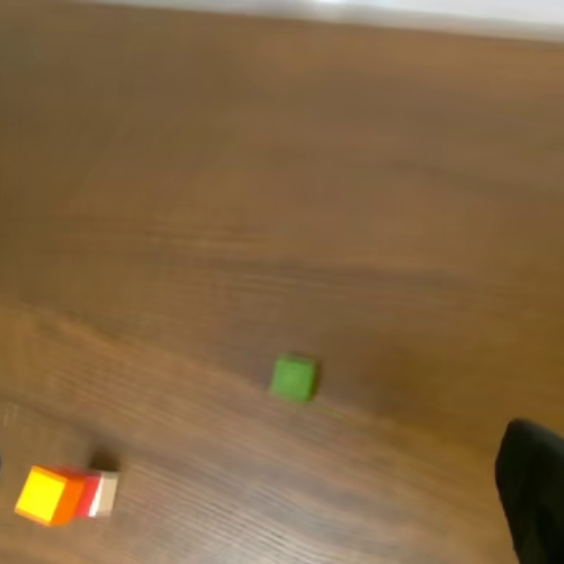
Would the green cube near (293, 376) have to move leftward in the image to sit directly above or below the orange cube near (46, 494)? yes
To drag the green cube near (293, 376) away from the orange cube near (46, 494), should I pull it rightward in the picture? yes
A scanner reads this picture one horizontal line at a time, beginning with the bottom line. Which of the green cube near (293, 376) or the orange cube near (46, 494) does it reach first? the orange cube
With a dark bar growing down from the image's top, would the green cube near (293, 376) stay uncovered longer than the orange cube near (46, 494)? no
